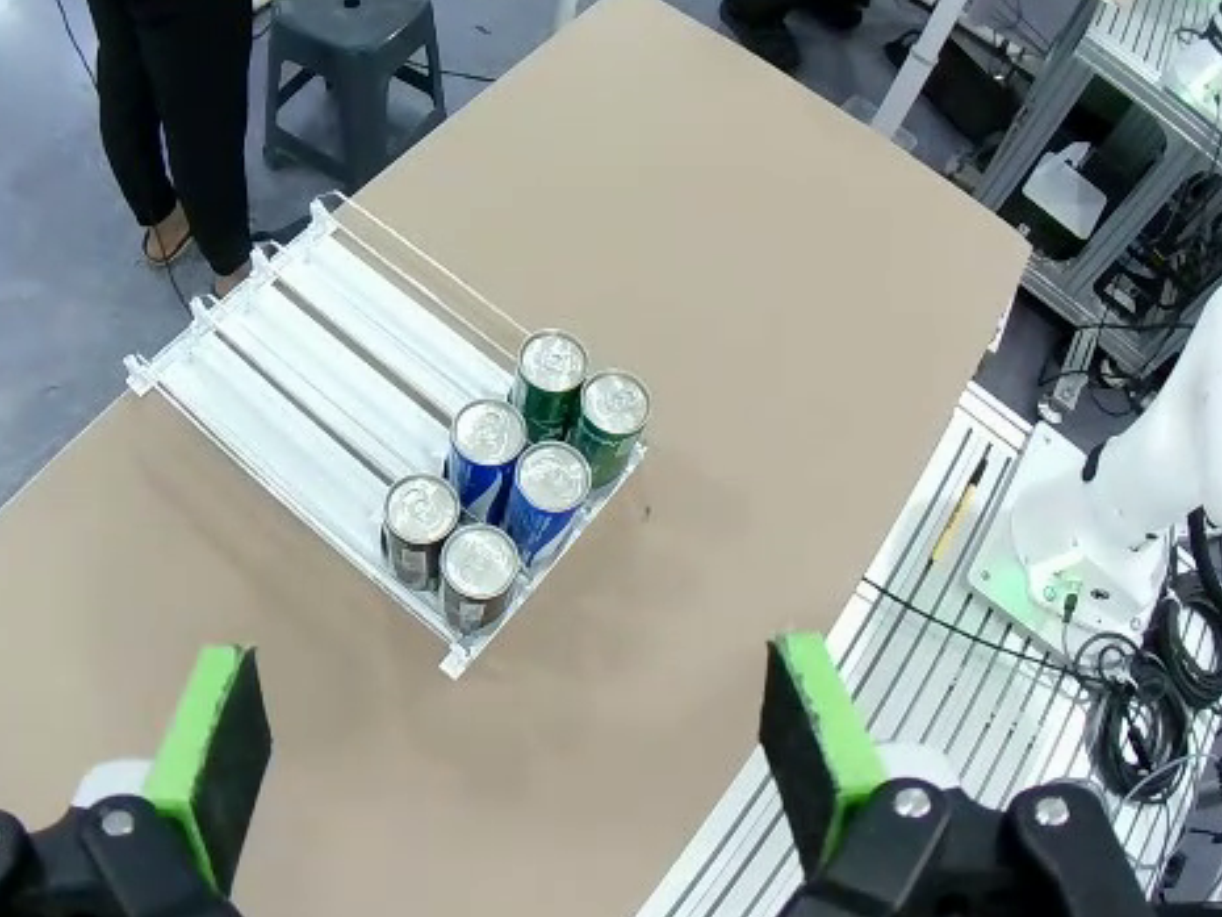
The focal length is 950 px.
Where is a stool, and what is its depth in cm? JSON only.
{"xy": [350, 24], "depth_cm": 169.8}
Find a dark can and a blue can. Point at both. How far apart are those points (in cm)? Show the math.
Dark can: at (421, 505), depth ≈ 63.2 cm
Blue can: at (550, 479), depth ≈ 63.3 cm
Gap across the image ≈ 8.9 cm
Depth gap = 63.3 - 63.2 = 0.1 cm
Total distance = sqrt(gap across the image^2 + depth gap^2) = sqrt(8.9^2 + 0.1^2) = 8.9 cm
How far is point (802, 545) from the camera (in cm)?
78.3
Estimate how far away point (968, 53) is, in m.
2.61
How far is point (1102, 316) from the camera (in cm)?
194.2
